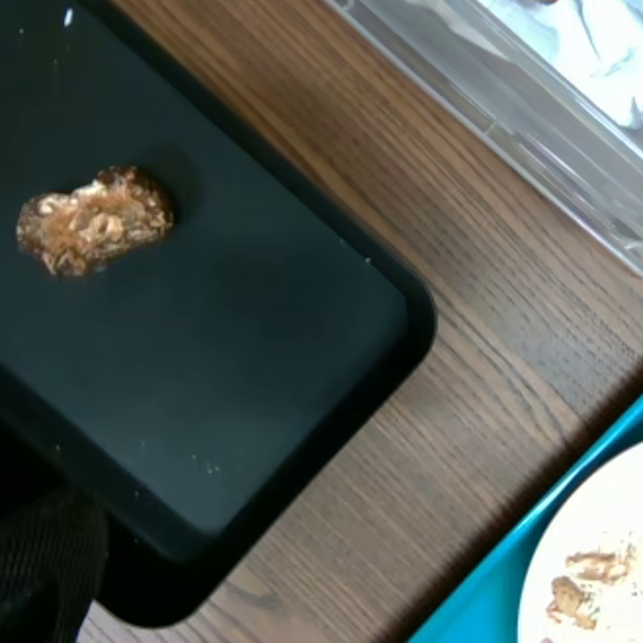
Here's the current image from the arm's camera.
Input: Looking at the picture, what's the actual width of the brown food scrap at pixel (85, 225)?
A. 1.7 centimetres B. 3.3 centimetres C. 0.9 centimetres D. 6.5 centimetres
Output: B.
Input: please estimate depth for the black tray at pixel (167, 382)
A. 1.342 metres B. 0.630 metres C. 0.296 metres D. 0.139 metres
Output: C.
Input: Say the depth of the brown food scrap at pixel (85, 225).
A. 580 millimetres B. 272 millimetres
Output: B.
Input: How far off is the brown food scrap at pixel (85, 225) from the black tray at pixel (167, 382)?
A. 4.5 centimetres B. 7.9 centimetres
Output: B.
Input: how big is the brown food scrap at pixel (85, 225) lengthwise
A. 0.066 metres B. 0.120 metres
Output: A.
